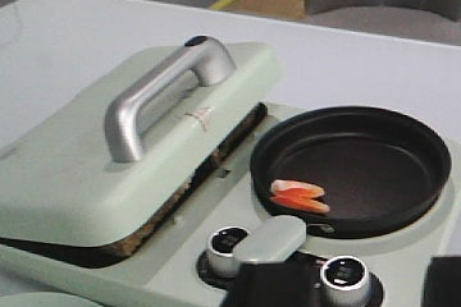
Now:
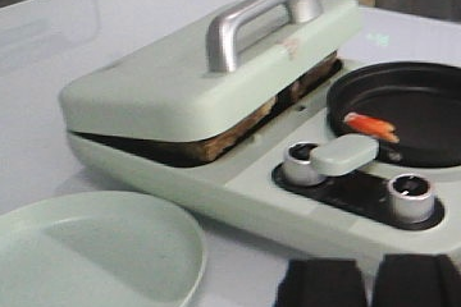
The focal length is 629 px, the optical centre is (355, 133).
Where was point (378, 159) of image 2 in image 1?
[309, 236]
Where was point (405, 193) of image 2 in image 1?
[339, 283]
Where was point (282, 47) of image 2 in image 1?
[193, 120]
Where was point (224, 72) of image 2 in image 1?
[130, 162]
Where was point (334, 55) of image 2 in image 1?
[256, 106]
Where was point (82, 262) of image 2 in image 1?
out of view
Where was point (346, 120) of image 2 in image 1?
[273, 189]
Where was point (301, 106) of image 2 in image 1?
[225, 170]
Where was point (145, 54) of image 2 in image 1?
[46, 133]
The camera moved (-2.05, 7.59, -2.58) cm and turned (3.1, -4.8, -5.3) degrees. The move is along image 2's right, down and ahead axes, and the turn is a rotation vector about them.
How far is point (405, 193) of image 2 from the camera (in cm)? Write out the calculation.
In image 1: (339, 283)
Lens distortion: small
Corrected for the turn = (339, 283) rotated by (-3.1, 4.8, 5.3) degrees = (376, 320)
Shift in y = 320 - 193 = 127 px
Pixels from centre = 320 - 133 = 187 px
Depth = (focal length * move down - pixels from centre * move ahead) / shift = (629 * 7.59 - 187 * (-2.58)) / 127 = (4774.11 - (-482.46)) / 127 = 5256.57 / 127 = 41.4 cm
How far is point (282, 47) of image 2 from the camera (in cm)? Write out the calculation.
In image 1: (193, 120)
Lens distortion: small
Corrected for the turn = (193, 120) rotated by (-3.1, 4.8, 5.3) degrees = (248, 142)
Shift in y = 142 - 47 = 95 px
Pixels from centre = 142 - 133 = 9 px
Depth = (focal length * move down - pixels from centre * move ahead) / shift = (629 * 7.59 - 9 * (-2.58)) / 95 = (4774.11 - (-23.22)) / 95 = 4797.33 / 95 = 50.5 cm
